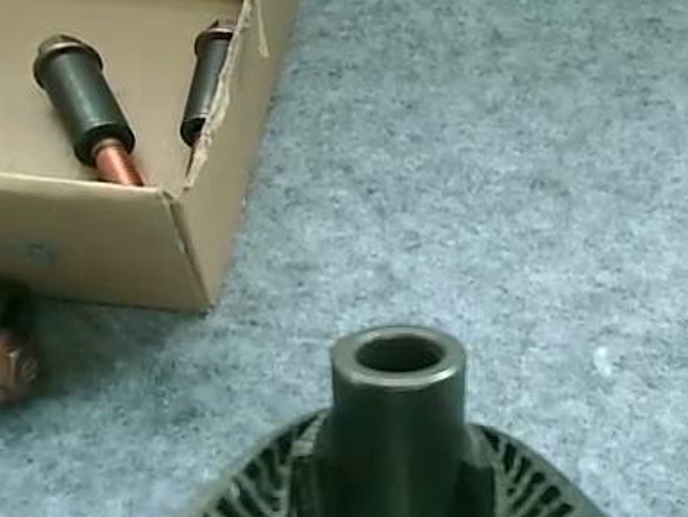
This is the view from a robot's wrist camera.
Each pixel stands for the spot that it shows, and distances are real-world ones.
the point at (229, 392) distance from the point at (33, 455):
49mm
real distance the point at (174, 423) to the point at (444, 49):
159mm
the point at (538, 315) → the point at (125, 203) length:
112mm
